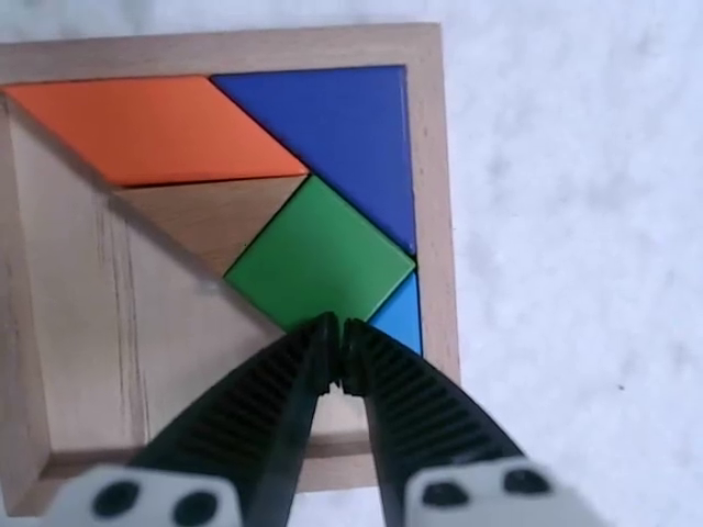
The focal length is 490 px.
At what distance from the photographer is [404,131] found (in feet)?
0.433

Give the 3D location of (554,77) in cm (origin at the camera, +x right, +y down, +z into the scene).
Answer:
(5.5, -5.3, 14.1)

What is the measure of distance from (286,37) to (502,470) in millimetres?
113

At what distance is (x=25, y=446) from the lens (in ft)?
0.448

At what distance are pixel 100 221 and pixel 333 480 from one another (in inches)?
3.82

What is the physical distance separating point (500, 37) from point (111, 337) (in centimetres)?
13.6

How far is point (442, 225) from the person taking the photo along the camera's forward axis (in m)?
0.137

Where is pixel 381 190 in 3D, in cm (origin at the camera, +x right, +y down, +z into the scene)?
(0.5, -2.0, 13.2)

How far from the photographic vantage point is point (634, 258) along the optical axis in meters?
0.146

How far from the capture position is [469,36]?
0.455ft

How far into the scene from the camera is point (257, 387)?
0.104 meters

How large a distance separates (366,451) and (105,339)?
0.079 metres

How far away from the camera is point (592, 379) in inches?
5.82

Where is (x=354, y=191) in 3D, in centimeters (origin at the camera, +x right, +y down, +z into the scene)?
(-0.2, -1.9, 13.1)

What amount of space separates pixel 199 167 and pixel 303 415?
0.068 metres

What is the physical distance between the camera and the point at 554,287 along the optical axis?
0.476ft

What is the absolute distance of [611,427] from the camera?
0.149m

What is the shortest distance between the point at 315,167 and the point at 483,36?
61mm
